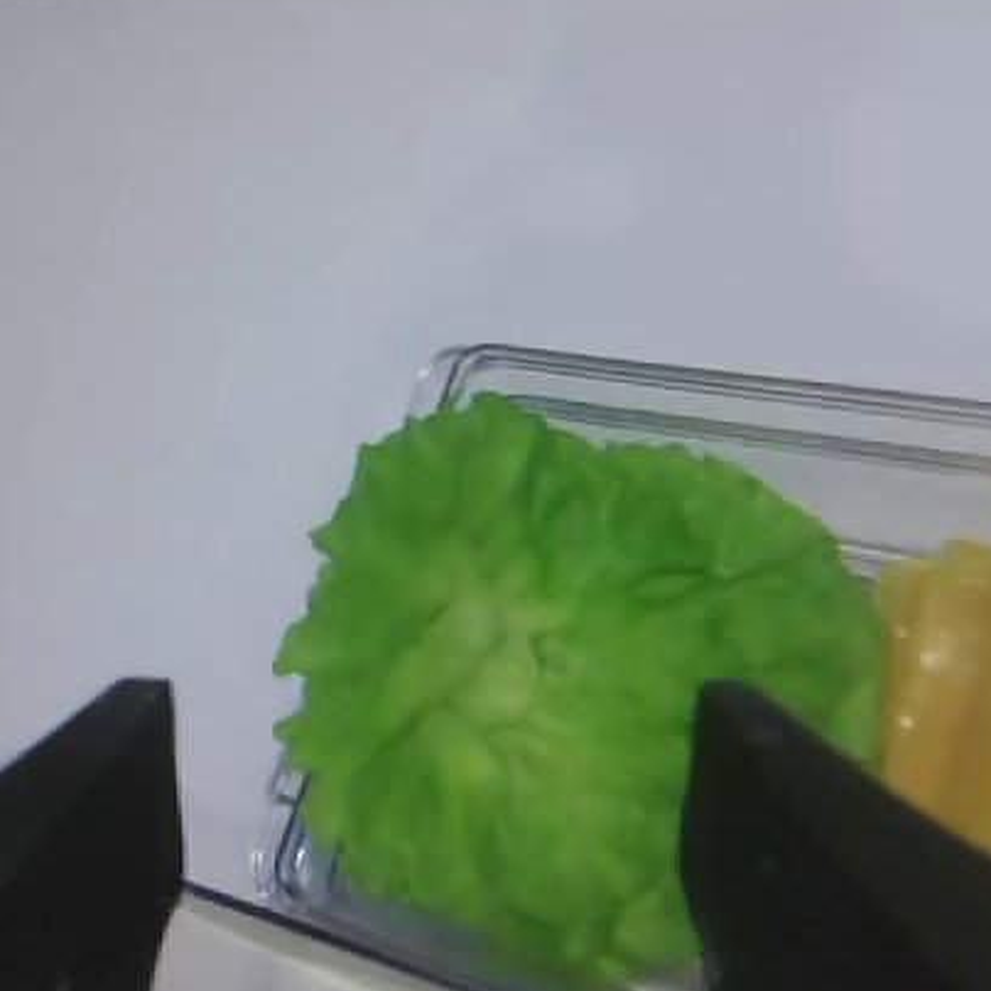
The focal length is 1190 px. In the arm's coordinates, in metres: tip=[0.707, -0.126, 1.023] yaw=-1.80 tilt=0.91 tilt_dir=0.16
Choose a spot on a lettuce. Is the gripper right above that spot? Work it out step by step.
Lettuce: at (531, 594)
Where the gripper would land: (777, 942)
Gap right in the picture ~ -0.037 m
Gap up in the picture ~ 0.071 m
Picture right, in the arm's axes = (cos(yaw), sin(yaw)) = (cos(-1.80), sin(-1.80)) = (-0.227, -0.974)
Picture up, in the arm's axes = (-sin(yaw), cos(yaw)) = (0.974, -0.227)
Move = gap right * picture right + gap up * picture up = -0.037 * (-0.227, -0.974) + 0.071 * (0.974, -0.227) = (0.078, 0.020) m
Goal = tip + move = (0.707, -0.126) + (0.078, 0.020) = (0.785, -0.106) m
Length of the move = sqrt(0.078**2 + 0.020**2) = 0.081 m
Lined up (within 0.02 m)? 0.081 >= 0.02, so no
